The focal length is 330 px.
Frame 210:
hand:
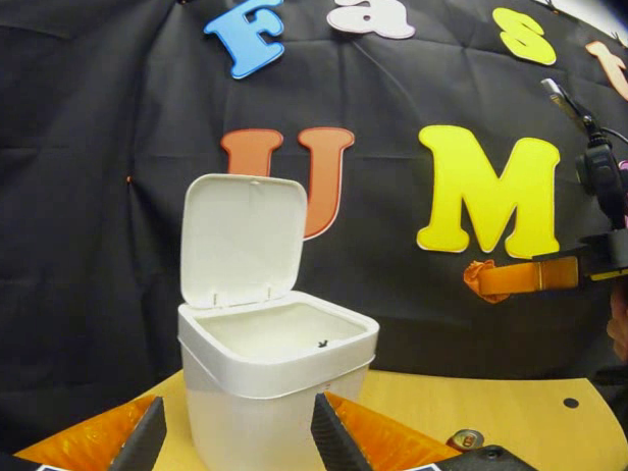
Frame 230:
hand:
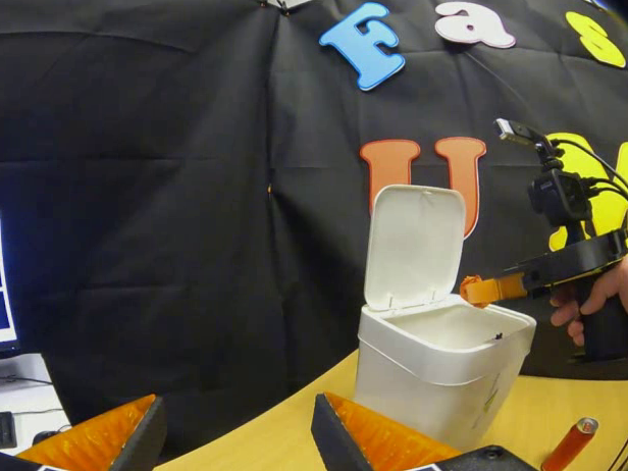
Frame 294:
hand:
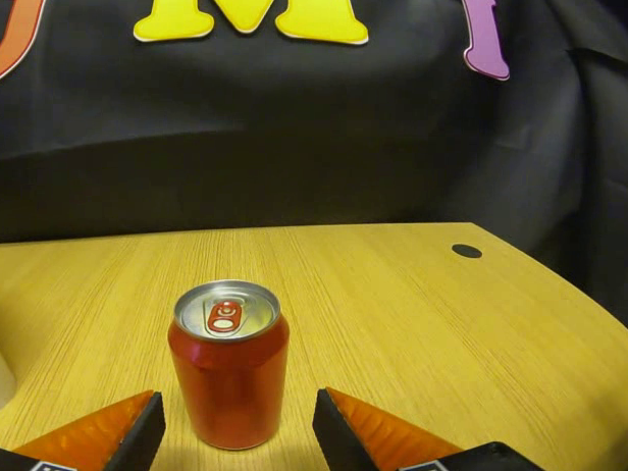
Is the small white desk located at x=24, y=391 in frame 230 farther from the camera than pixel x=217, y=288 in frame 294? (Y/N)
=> Y.
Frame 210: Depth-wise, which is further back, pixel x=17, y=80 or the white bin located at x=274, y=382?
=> Pixel x=17, y=80.
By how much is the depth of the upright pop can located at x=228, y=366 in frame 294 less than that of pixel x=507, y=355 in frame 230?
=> 19.6 cm.
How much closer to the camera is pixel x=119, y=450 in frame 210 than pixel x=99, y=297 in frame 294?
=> 21.7 cm.
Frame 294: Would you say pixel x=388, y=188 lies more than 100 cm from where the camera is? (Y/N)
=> N.
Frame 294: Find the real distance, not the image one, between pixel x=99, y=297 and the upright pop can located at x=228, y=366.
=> 25.5 cm.
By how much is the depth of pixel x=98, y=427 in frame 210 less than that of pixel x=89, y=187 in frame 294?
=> 30.9 cm.
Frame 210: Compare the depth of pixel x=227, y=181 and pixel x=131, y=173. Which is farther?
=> Pixel x=131, y=173.
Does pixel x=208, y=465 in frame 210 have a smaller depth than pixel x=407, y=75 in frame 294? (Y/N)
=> Y.
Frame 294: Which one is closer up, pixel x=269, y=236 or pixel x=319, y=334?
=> Pixel x=319, y=334.
